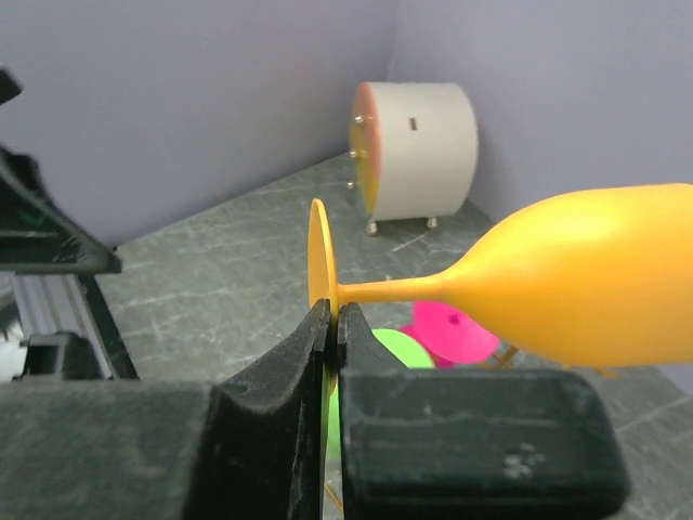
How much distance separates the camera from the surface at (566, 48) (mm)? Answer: 587 millimetres or so.
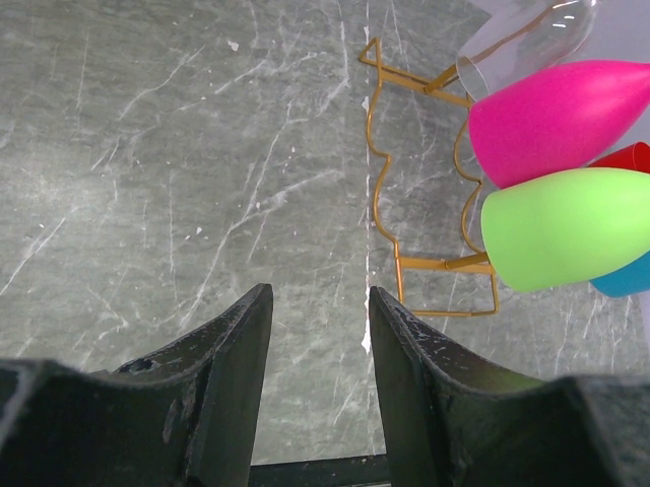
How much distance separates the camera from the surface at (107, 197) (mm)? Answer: 348 millimetres or so.
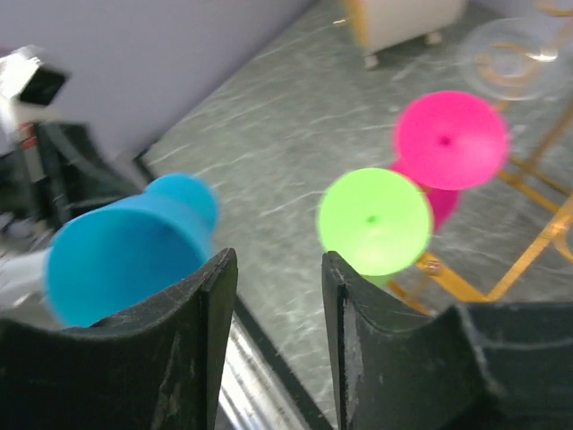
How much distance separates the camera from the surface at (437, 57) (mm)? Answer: 659 millimetres or so.
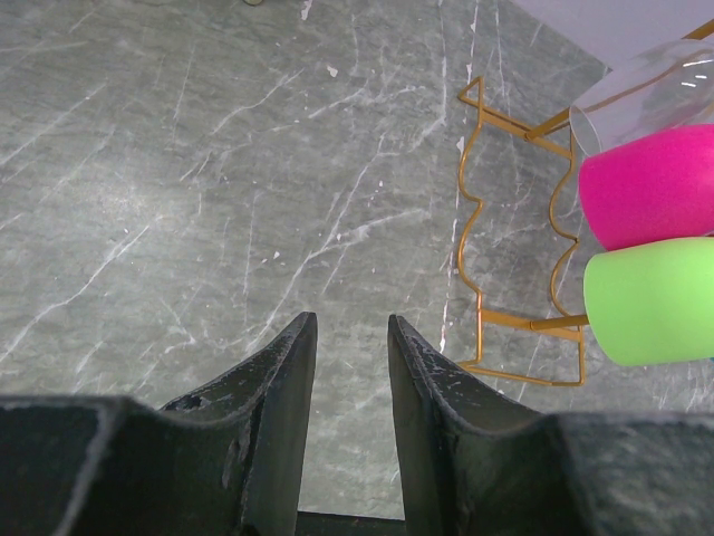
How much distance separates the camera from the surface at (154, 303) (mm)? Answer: 349 millimetres or so.
